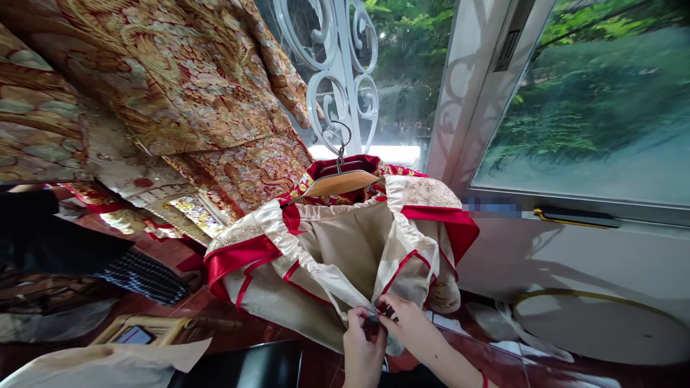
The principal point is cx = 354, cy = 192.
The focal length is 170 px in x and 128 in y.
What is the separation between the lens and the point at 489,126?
0.459 m

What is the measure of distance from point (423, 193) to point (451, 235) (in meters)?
0.206

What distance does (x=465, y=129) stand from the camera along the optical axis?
0.482 meters

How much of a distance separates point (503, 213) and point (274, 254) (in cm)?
75.9

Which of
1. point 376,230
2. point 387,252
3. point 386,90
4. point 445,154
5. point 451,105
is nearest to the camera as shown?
point 387,252

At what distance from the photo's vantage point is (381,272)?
327mm

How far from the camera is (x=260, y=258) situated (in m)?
0.244

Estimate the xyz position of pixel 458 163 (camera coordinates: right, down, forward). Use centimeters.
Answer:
(34.0, -12.5, 56.3)

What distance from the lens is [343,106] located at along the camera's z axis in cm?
27.3

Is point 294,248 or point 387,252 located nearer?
point 294,248

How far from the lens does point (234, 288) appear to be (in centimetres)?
25.6

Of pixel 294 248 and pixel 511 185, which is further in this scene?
pixel 511 185

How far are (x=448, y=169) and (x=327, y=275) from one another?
561 millimetres

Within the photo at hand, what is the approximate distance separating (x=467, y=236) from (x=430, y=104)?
0.470m

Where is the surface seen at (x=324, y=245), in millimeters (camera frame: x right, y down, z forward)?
(-60, 142, 349)

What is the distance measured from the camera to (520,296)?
914mm

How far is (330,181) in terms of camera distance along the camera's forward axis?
0.263 m

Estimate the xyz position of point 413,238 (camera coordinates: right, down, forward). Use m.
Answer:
(0.097, 0.102, 0.284)

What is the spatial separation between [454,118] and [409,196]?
36.3 centimetres

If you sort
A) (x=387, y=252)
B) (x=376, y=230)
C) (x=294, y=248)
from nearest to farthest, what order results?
1. (x=294, y=248)
2. (x=387, y=252)
3. (x=376, y=230)

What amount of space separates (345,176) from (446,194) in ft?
0.681

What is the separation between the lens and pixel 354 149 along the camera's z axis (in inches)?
13.34
